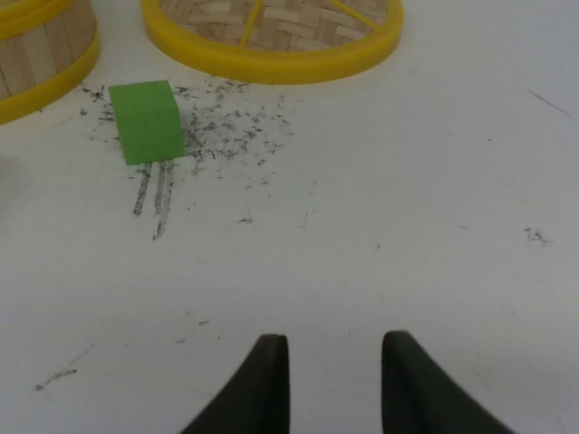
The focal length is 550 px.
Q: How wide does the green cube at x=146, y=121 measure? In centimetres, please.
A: 3.6 centimetres
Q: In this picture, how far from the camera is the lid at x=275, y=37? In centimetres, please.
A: 43.4 centimetres
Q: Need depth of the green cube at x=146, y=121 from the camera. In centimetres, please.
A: 31.7 centimetres
